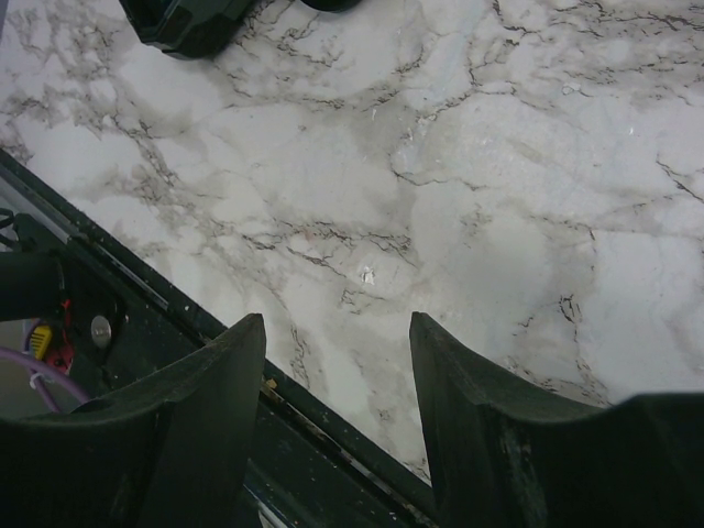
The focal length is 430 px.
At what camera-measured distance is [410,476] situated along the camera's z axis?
24.6 cm

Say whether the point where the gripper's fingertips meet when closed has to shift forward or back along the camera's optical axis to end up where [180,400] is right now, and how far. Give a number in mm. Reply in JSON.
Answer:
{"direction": "back", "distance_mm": 72}

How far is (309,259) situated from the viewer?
275mm

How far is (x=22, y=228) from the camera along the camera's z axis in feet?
1.464

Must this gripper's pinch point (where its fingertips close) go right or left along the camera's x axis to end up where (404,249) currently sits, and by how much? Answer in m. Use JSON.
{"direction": "right", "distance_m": 0.034}

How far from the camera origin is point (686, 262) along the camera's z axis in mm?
179

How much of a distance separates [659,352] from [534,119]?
0.392 ft

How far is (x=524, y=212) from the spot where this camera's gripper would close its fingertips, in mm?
117

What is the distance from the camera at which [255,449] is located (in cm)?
30.3

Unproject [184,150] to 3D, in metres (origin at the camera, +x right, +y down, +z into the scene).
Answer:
(-0.131, -0.089, 0.330)

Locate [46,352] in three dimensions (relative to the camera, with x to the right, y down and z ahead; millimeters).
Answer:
(-314, 88, 434)

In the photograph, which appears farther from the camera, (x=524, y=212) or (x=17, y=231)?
(x=17, y=231)

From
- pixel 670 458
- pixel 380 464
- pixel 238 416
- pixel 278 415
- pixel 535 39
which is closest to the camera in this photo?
pixel 670 458

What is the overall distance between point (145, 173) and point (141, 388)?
316mm

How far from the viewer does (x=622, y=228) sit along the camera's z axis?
0.624 feet

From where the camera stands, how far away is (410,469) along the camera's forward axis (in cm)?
24.4

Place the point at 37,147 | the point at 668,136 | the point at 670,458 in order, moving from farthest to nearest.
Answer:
the point at 37,147 → the point at 668,136 → the point at 670,458

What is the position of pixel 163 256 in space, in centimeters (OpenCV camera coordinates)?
(-15.4, -0.8, 34.5)

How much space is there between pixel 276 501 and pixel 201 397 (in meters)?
0.247

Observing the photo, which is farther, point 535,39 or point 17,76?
point 17,76

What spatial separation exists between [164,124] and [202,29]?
0.092 meters

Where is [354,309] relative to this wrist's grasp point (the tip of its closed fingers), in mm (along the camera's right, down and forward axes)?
(6, 6, 111)

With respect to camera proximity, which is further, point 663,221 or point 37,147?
point 37,147

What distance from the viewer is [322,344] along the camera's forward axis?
0.890 feet

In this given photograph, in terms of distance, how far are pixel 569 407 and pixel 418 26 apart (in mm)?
226

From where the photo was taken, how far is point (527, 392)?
79 mm

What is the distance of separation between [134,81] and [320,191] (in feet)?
0.705
